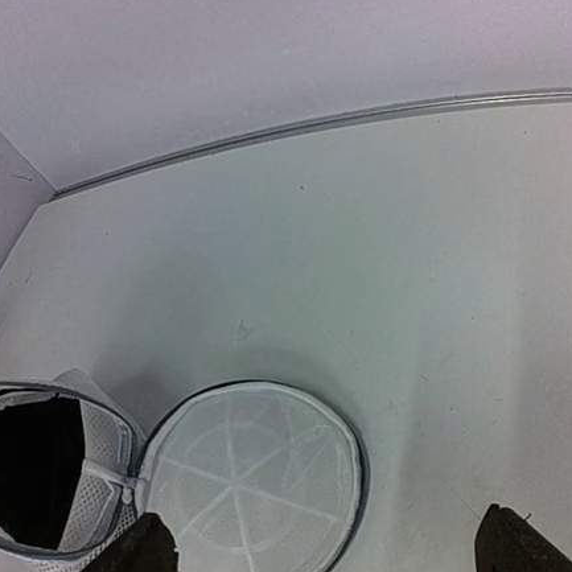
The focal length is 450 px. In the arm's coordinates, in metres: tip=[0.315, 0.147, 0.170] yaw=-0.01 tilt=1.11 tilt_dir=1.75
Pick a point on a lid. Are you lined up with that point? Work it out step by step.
Lid: pixel (258, 488)
Going straight down, the gripper lands at: (440, 564)
Gap right in the picture: about -0.110 m
Gap up in the picture: about 0.056 m
Picture right, in the arm's axes = (cos(yaw), sin(yaw)) = (cos(-0.01), sin(-0.01)) = (1.000, -0.010)
Picture up, in the arm's axes = (-sin(yaw), cos(yaw)) = (0.010, 1.000)
Move = gap right * picture right + gap up * picture up = -0.110 * (1.000, -0.010) + 0.056 * (0.010, 1.000) = (-0.109, 0.057) m
New position = tip + move = (0.315, 0.147) + (-0.109, 0.057) = (0.206, 0.204) m
Distance to move = sqrt((-0.109)^2 + 0.057^2) = 0.123 m
Lined up (within 0.02 m)? 0.123 >= 0.02, so no
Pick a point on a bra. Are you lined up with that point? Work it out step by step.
Bra: pixel (28, 468)
Going straight down, the gripper lands at: (440, 564)
Gap right in the picture: about -0.261 m
Gap up in the picture: about 0.050 m
Picture right, in the arm's axes = (cos(yaw), sin(yaw)) = (cos(-0.01), sin(-0.01)) = (1.000, -0.010)
Picture up, in the arm's axes = (-sin(yaw), cos(yaw)) = (0.010, 1.000)
Move = gap right * picture right + gap up * picture up = -0.261 * (1.000, -0.010) + 0.050 * (0.010, 1.000) = (-0.261, 0.053) m
New position = tip + move = (0.315, 0.147) + (-0.261, 0.053) = (0.054, 0.200) m
Distance to move = sqrt((-0.261)^2 + 0.053^2) = 0.266 m
Lined up (within 0.02 m)? 0.266 >= 0.02, so no
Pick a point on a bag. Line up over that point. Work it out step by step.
Bag: pixel (97, 448)
Going straight down, the gripper lands at: (440, 564)
Gap right in the picture: about -0.206 m
Gap up in the picture: about 0.070 m
Picture right, in the arm's axes = (cos(yaw), sin(yaw)) = (cos(-0.01), sin(-0.01)) = (1.000, -0.010)
Picture up, in the arm's axes = (-sin(yaw), cos(yaw)) = (0.010, 1.000)
Move = gap right * picture right + gap up * picture up = -0.206 * (1.000, -0.010) + 0.070 * (0.010, 1.000) = (-0.205, 0.072) m
New position = tip + move = (0.315, 0.147) + (-0.205, 0.072) = (0.110, 0.219) m
Distance to move = sqrt((-0.205)^2 + 0.072^2) = 0.217 m
Lined up before the move (within 0.02 m)? 0.217 >= 0.02, so no
